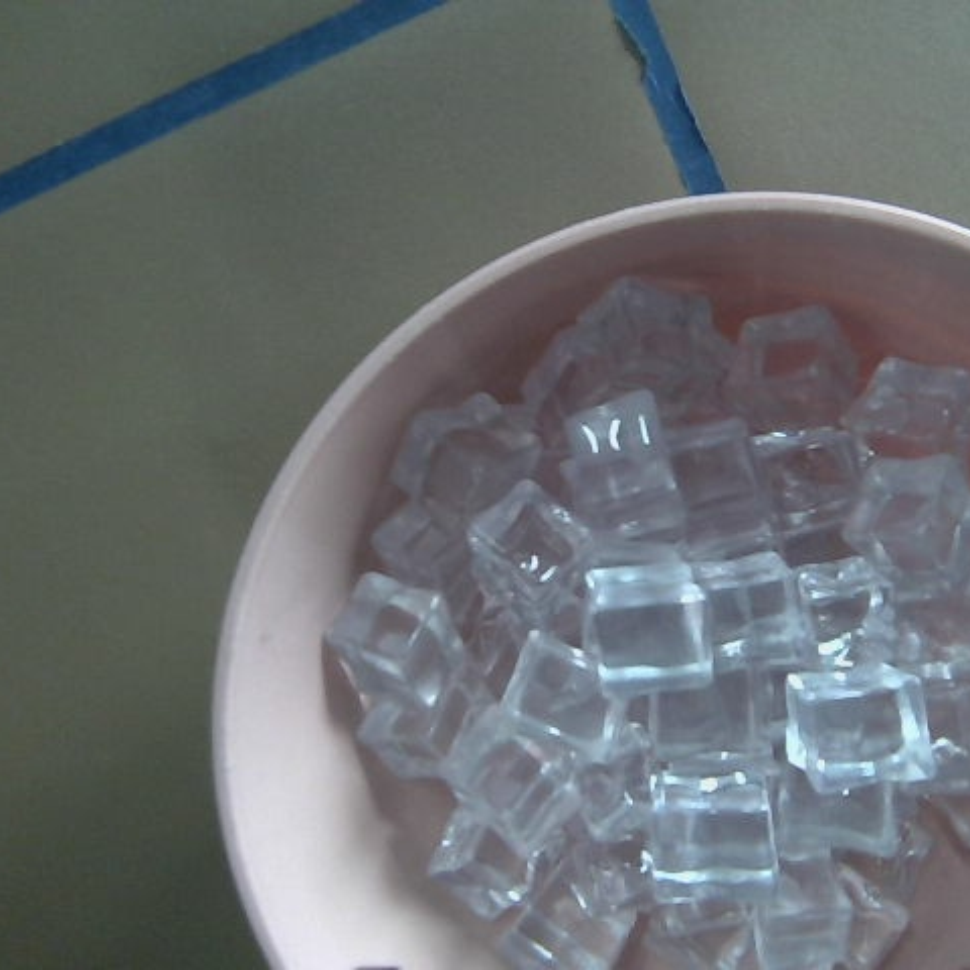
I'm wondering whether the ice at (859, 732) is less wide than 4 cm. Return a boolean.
true

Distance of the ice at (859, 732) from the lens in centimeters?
19.0 cm

